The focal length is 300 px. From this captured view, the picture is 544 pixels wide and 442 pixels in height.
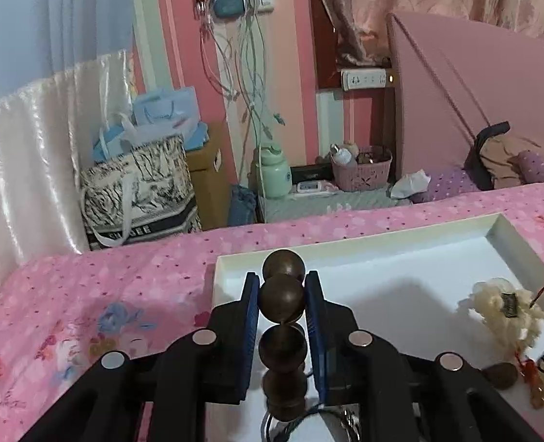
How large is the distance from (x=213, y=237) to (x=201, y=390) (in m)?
0.294

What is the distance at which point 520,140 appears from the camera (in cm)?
79.7

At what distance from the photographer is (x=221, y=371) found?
7.3 centimetres

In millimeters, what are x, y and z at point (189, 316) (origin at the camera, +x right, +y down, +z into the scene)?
(-79, 90, 267)

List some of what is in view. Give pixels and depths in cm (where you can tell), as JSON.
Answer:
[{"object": "brown wooden bead bracelet", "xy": [283, 301]}, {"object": "cream flower ornament", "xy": [506, 309], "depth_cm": 20.2}, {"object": "white tray", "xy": [518, 238], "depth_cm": 25.0}]

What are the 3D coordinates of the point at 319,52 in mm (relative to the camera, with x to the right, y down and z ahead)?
(142, -508, 794)

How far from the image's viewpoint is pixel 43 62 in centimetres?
29.4

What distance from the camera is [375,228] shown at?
1.086ft

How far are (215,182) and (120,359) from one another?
0.739m

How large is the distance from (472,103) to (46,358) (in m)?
1.181

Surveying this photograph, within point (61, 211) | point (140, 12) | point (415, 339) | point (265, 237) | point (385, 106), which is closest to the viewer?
point (415, 339)

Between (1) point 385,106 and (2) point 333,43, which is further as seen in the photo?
(1) point 385,106

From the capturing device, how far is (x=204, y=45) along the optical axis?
75.9 centimetres

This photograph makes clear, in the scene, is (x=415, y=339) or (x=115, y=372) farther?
(x=415, y=339)

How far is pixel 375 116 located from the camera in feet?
3.065

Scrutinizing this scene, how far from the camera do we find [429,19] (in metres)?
0.673

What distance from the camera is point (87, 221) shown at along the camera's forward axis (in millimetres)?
521

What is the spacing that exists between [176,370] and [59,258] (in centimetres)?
40.3
